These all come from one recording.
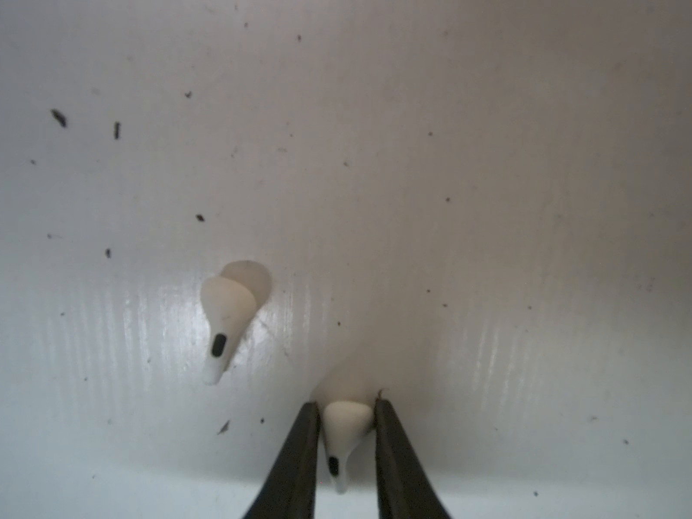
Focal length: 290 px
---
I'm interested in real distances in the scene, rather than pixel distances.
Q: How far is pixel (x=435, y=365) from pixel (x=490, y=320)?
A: 2.3 centimetres.
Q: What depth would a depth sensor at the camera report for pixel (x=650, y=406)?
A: 9.7 centimetres.
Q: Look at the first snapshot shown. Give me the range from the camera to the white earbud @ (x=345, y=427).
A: 9.4 centimetres.
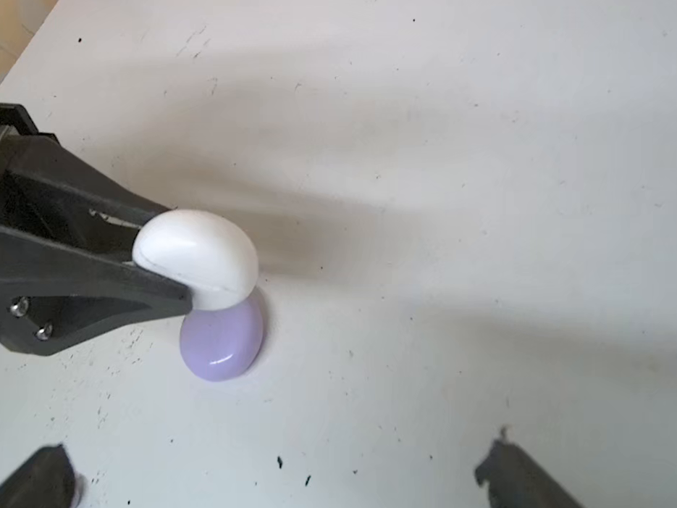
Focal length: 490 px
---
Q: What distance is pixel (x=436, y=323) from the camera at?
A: 24.9 centimetres.
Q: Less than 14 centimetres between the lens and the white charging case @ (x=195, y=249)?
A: No.
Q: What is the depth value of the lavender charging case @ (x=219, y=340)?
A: 26.0 centimetres.
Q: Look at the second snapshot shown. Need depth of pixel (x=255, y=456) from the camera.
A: 25.0 centimetres.
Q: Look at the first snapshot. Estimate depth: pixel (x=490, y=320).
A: 9.3 centimetres.
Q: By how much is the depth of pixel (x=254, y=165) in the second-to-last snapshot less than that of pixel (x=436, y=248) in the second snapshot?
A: 18.3 centimetres.
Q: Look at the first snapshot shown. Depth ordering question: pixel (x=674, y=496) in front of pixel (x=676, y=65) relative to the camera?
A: No.
